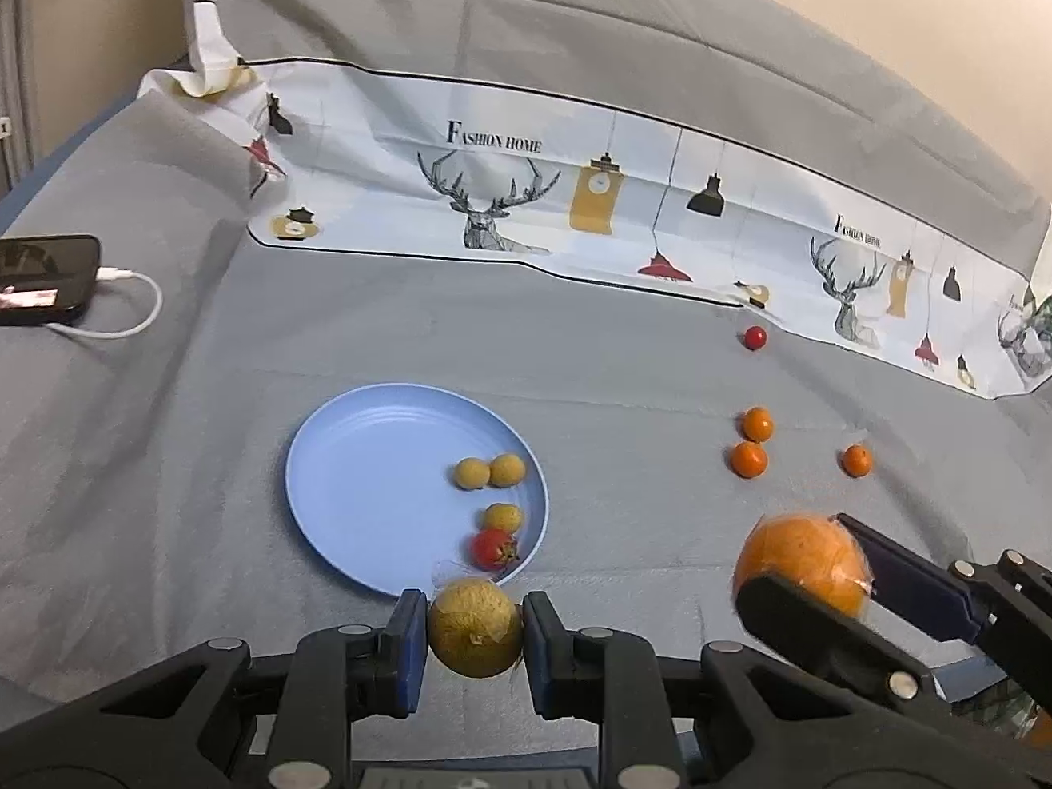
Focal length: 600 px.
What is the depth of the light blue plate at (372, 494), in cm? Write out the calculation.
Real size ≈ 19.5 cm
Opposite edges: (284, 489), (545, 489)
Apparent size = 545 - 284 = 261 px
Depth = focal length × real size / apparent size = 600 × 19.5 / 261 = 44.8 cm
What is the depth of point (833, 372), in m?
0.724
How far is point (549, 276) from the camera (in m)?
0.683
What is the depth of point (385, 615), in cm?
38.1
